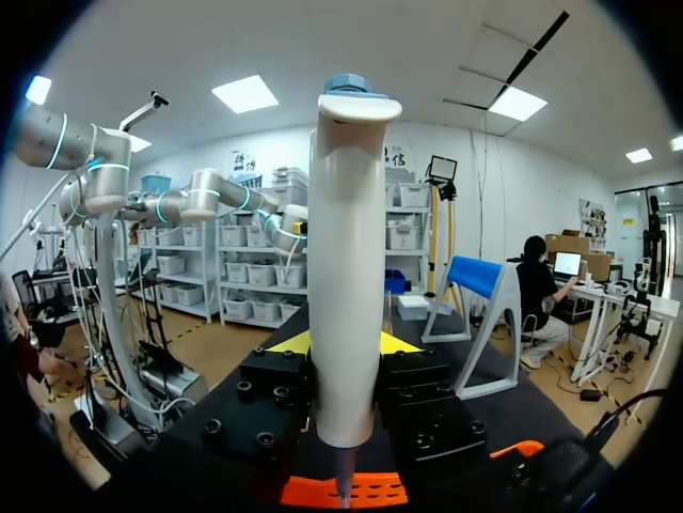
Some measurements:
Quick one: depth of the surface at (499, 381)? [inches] Around 13.1 inches.
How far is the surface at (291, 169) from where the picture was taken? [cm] Approximately 219.4 centimetres.
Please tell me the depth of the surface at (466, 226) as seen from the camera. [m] 2.535 metres or so.
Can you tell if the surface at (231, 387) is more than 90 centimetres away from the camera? No.
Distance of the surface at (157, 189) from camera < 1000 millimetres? No.
